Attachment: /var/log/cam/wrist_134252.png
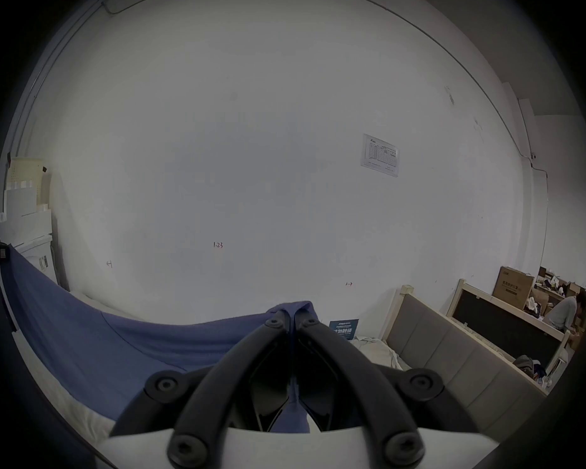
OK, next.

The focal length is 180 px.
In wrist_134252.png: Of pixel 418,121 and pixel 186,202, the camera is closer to pixel 186,202.
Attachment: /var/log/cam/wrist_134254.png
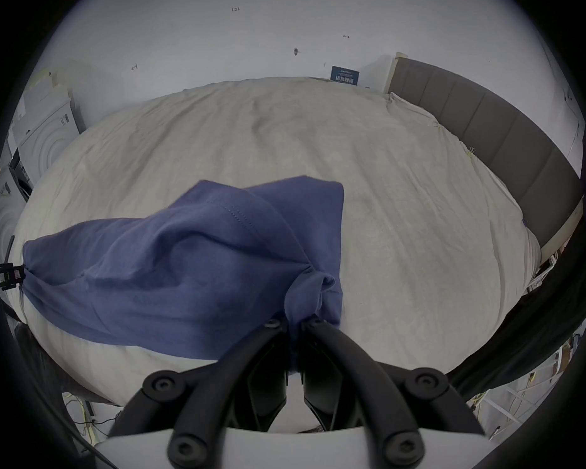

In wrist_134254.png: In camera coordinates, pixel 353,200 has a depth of 20.5 centimeters.
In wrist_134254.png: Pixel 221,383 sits 4.3 centimeters from the camera.
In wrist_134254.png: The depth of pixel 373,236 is 18.1 centimeters.
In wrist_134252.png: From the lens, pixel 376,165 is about 74.2 centimeters away.
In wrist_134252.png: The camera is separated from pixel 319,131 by 67.1 centimeters.
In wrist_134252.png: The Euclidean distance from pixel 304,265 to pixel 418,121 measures 104.4 centimeters.
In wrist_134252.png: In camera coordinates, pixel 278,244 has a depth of 72.9 centimeters.
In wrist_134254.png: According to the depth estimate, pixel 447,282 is 15.7 centimeters from the camera.
